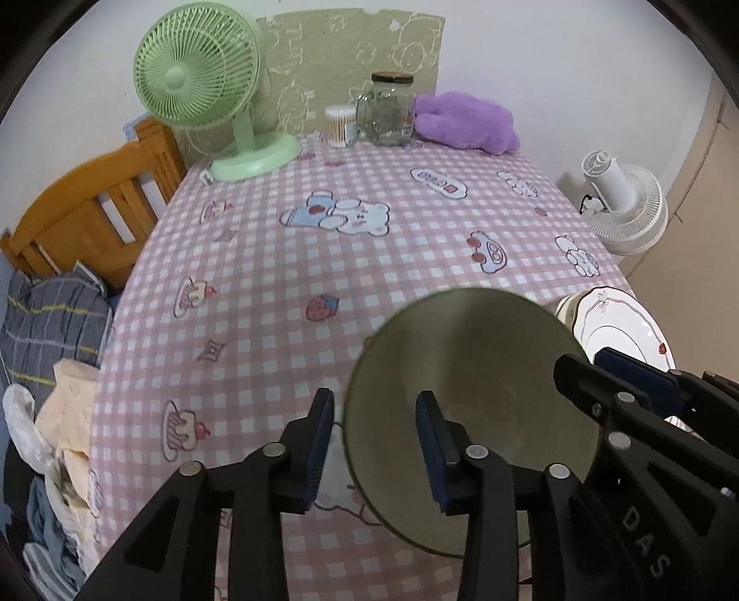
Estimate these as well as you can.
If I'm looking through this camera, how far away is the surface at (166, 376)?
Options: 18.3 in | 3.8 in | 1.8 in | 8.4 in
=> 8.4 in
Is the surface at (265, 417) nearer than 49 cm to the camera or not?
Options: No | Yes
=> Yes
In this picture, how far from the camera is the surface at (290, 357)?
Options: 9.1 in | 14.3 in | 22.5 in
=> 9.1 in
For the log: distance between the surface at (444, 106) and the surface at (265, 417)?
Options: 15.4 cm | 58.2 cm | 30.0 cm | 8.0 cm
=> 58.2 cm
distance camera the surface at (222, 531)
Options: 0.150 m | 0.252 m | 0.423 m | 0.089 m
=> 0.150 m
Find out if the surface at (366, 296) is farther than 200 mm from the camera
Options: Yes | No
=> Yes
